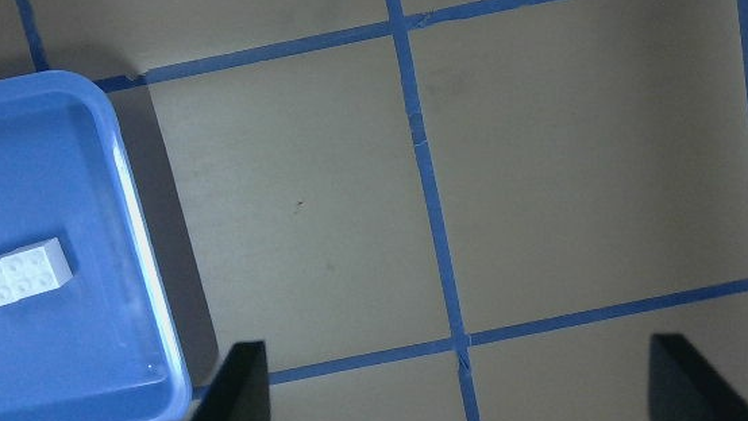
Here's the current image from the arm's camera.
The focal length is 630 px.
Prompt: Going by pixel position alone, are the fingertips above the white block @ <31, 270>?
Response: No.

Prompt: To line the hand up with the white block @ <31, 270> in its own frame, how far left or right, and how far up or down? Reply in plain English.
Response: You'd move 10.7 inches to the left and 2.8 inches down.

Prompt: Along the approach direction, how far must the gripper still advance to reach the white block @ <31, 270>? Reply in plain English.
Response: Approximately 10.4 inches.

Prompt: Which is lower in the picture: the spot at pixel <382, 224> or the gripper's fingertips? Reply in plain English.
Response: In the picture, the gripper's fingertips appear lower than the spot at pixel <382, 224>.

